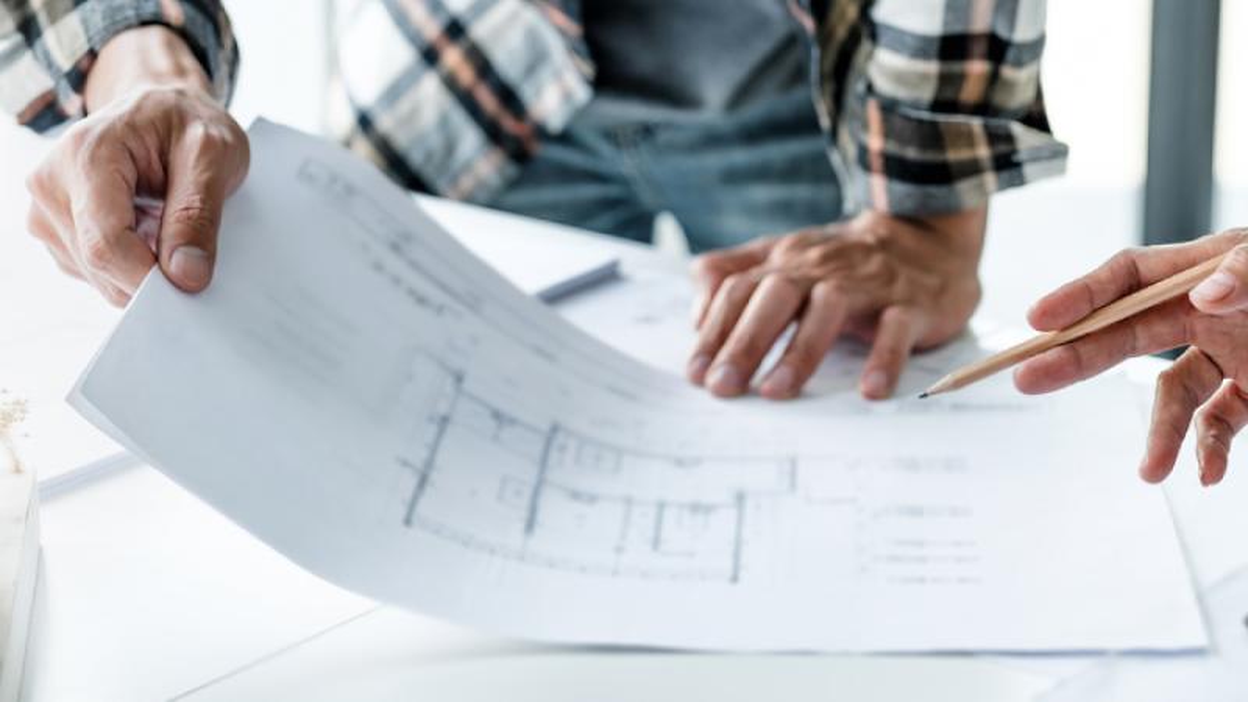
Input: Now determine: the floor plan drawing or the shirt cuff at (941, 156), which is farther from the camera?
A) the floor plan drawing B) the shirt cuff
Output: B)
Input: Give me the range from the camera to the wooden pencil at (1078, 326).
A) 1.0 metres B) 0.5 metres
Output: A)
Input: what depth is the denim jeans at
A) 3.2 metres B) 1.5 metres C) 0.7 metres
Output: B)
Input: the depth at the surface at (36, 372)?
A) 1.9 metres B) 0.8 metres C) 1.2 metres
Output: C)
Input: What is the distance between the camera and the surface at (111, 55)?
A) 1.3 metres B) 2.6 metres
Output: A)
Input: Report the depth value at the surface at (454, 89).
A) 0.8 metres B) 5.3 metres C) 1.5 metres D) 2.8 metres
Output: C)
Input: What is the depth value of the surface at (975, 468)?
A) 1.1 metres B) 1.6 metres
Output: A)
